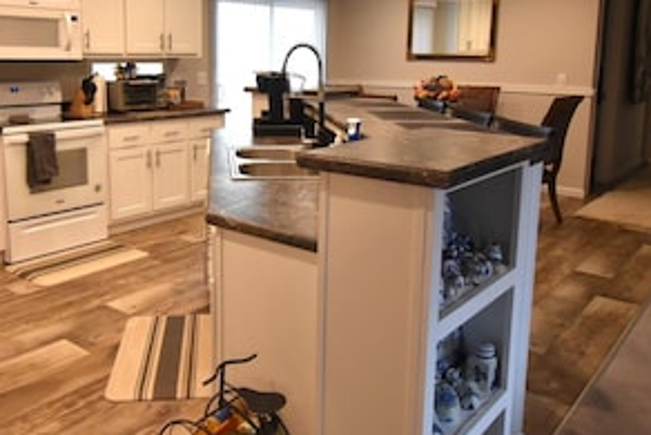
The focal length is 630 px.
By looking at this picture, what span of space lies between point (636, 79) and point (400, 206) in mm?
6886

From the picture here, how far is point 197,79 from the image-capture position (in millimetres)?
5756

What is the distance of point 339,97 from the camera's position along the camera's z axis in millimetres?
4960

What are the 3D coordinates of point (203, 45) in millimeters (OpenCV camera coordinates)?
(-1159, -1633, 5715)

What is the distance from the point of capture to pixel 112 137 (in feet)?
14.8

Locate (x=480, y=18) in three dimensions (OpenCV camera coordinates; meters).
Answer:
(1.61, -2.12, 6.65)

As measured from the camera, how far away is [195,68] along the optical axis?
5720 mm

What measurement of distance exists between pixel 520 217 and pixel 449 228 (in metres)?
0.22

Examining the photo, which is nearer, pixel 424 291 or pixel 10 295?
pixel 424 291

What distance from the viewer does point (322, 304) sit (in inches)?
64.1

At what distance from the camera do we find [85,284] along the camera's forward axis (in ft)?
12.3

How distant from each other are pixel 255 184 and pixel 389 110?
1295 millimetres

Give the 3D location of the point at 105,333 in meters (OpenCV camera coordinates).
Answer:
(-1.11, 0.57, 3.13)

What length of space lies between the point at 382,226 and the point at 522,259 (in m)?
0.78

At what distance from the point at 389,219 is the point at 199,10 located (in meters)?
4.45

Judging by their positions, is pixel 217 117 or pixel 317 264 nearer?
pixel 317 264

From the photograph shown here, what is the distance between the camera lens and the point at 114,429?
7.84 ft

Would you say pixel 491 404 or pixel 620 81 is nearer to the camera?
pixel 491 404

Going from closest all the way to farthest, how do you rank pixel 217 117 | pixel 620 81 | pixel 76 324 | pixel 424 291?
pixel 424 291, pixel 76 324, pixel 217 117, pixel 620 81

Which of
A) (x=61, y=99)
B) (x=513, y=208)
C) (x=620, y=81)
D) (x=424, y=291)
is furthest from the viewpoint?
(x=620, y=81)

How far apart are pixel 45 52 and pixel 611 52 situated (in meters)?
5.50

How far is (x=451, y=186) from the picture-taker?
1.37 meters

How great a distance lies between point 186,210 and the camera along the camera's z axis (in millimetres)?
5326
